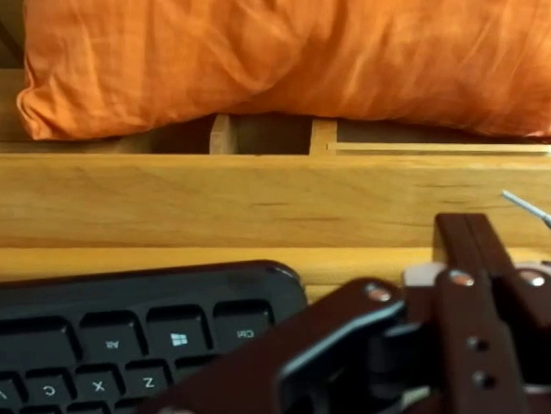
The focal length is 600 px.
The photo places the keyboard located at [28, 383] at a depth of 24 cm.
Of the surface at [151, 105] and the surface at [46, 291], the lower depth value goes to the surface at [46, 291].
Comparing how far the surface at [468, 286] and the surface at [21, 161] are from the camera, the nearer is the surface at [468, 286].
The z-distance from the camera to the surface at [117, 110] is 38 cm.
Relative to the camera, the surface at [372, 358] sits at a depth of 12 cm.
